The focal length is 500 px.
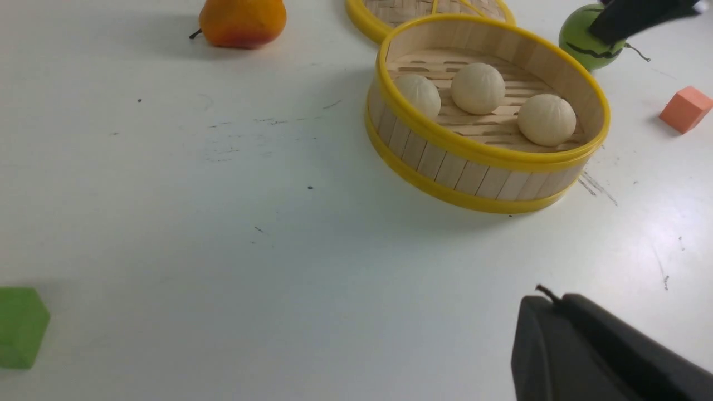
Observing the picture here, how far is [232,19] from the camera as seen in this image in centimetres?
49.0

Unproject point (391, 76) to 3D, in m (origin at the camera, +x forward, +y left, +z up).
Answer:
(0.503, -0.032, 0.131)

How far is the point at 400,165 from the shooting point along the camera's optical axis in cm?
44.8

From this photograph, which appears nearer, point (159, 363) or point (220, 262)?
point (159, 363)

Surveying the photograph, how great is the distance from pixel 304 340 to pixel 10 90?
1.126 ft

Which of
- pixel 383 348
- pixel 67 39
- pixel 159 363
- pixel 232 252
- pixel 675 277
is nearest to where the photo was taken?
pixel 159 363

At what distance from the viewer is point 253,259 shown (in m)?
0.366

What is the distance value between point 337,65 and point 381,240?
23.8 cm

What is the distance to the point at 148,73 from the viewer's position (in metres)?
0.482

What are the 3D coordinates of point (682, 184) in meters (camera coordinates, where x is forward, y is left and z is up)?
(0.522, -0.333, 0.023)

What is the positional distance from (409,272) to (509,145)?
0.553 ft

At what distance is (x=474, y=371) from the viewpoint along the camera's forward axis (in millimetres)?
338

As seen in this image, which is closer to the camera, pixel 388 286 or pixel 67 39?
pixel 388 286

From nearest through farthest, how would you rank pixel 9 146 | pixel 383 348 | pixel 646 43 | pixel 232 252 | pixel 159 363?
pixel 159 363 → pixel 383 348 → pixel 232 252 → pixel 9 146 → pixel 646 43

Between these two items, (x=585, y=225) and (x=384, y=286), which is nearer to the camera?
(x=384, y=286)

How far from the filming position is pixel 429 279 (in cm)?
38.2

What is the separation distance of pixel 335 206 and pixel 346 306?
9.4cm

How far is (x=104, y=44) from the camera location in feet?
1.639

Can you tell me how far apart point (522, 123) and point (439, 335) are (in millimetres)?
222

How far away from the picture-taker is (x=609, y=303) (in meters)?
0.399

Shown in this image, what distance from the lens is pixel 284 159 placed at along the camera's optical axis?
1.444 feet

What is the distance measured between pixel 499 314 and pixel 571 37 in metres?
0.390

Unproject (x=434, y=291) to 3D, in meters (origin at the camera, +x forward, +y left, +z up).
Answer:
(0.375, -0.056, -0.063)
